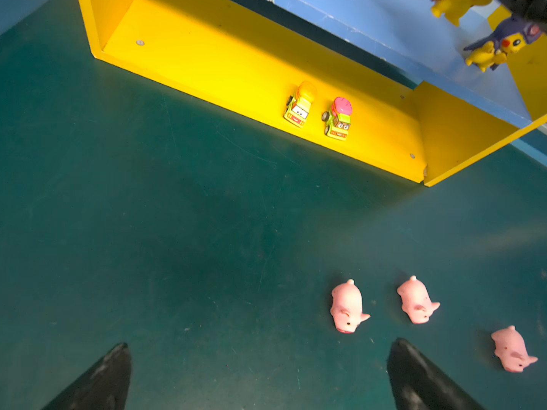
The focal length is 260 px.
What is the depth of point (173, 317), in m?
0.227
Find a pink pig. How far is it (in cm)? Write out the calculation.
Location: (347, 313)
Endpoints: (331, 314), (361, 301)
Size in the image = √((361 - 331)² + (314 - 301)²) = 33 px
True size ≈ 3.3 cm
Depth = focal length · true size / size in the image = 260 · 3.3 / 33 = 26.0 cm
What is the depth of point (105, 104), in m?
0.280
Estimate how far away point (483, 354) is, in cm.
32.2
